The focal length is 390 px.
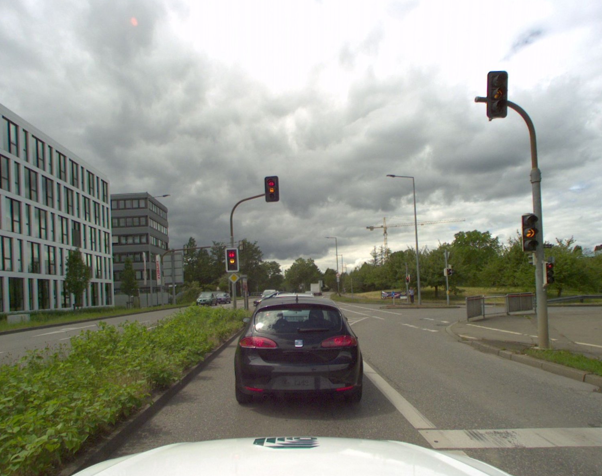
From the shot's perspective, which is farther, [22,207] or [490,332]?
[22,207]

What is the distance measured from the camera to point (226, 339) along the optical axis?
36.0 feet

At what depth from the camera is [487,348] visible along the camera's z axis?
938cm

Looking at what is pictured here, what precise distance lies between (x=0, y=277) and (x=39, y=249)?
644 centimetres

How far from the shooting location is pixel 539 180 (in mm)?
9322

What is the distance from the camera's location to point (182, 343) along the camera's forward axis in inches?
293

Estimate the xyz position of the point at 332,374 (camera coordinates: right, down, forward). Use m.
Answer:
(0.38, 1.66, 4.68)

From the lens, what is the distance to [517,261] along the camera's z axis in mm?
49088

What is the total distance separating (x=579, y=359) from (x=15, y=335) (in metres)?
18.0

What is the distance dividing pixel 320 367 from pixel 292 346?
44cm

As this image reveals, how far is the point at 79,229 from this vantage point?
4588cm

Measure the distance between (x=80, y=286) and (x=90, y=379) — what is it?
3392cm

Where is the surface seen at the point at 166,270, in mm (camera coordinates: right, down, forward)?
(-14910, 3632, 41937)

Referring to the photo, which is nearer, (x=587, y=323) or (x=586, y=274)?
(x=587, y=323)

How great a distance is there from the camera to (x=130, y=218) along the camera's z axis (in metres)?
72.9

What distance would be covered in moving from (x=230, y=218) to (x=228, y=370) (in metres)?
12.4

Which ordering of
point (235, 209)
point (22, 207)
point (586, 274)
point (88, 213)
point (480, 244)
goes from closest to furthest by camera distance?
point (235, 209) → point (22, 207) → point (586, 274) → point (88, 213) → point (480, 244)

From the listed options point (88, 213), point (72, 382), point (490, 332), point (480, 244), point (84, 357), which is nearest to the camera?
point (72, 382)

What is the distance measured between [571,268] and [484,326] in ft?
111

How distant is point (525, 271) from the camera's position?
43.7 m

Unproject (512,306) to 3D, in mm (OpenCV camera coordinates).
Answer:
(10420, 3433, 19617)

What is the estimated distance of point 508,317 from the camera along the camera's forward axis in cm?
1780

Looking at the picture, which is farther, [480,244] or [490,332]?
[480,244]
